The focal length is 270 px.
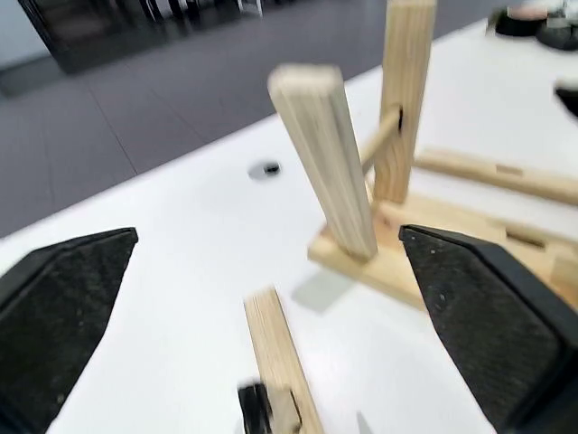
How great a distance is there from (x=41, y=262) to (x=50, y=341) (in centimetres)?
1.8

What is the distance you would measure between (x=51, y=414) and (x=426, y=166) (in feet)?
1.34

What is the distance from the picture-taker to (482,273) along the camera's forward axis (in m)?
0.06

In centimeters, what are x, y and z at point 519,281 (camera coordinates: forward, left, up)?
(5.7, -4.8, -1.1)

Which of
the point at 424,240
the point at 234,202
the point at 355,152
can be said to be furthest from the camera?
the point at 234,202

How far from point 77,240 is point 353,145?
147 millimetres

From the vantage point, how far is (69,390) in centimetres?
6.6

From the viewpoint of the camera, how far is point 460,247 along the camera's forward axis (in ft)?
0.23

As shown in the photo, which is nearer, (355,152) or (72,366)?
(72,366)

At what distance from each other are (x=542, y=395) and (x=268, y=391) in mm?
194

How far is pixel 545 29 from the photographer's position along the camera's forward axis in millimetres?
563

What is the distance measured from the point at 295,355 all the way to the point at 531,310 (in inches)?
7.97

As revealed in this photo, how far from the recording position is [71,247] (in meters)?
0.07

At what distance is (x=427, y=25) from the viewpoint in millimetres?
178

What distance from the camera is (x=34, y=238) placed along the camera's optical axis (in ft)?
1.26

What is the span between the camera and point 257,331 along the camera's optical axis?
0.811 feet

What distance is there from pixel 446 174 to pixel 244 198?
0.27 m

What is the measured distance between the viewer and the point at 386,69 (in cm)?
21.1

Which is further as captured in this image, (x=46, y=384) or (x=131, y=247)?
(x=131, y=247)

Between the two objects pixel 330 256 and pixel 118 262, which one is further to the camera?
pixel 330 256

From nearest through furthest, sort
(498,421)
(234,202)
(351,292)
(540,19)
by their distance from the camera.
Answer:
(498,421) → (351,292) → (234,202) → (540,19)

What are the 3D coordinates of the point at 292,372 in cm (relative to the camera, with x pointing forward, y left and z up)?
(21.9, -0.5, -11.6)

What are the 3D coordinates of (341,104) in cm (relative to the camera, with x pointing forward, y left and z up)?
(14.8, -3.0, 6.7)
